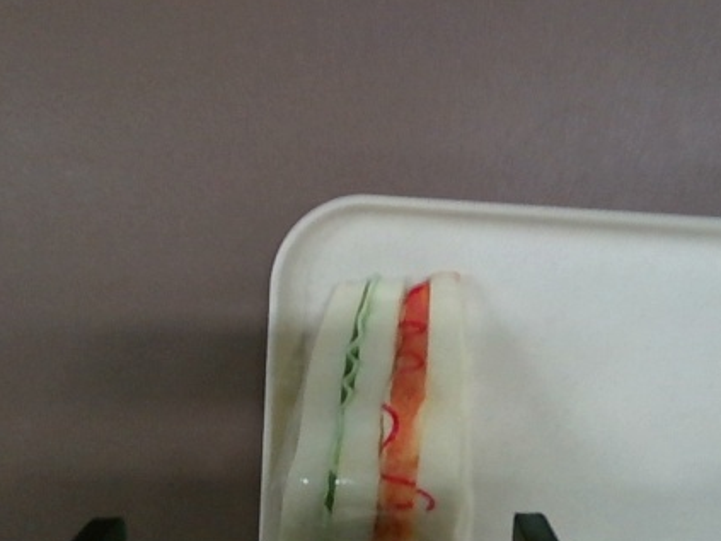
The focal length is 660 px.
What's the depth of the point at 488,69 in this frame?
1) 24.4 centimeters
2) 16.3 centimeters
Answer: 1
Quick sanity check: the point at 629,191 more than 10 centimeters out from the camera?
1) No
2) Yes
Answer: 2
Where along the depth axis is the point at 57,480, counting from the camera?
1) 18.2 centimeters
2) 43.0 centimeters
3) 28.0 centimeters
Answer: 3
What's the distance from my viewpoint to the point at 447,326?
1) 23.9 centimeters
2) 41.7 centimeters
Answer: 1
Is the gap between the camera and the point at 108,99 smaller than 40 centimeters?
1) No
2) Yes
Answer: 2
